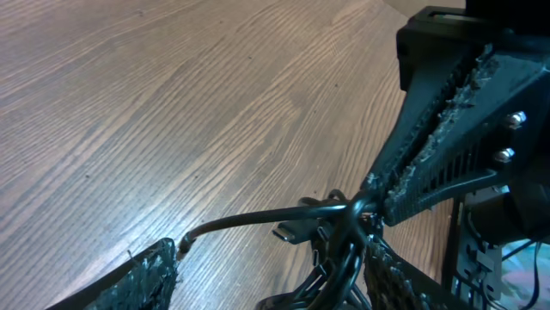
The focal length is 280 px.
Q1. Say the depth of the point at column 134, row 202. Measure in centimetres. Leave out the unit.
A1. 31.0

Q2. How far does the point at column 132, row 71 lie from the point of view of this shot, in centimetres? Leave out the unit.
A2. 39.7

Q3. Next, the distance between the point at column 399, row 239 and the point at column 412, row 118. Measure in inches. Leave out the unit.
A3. 13.0

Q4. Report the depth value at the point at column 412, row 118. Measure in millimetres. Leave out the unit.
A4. 119

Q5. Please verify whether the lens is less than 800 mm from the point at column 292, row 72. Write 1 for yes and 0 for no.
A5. 1

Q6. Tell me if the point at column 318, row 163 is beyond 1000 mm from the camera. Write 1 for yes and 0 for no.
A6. 0

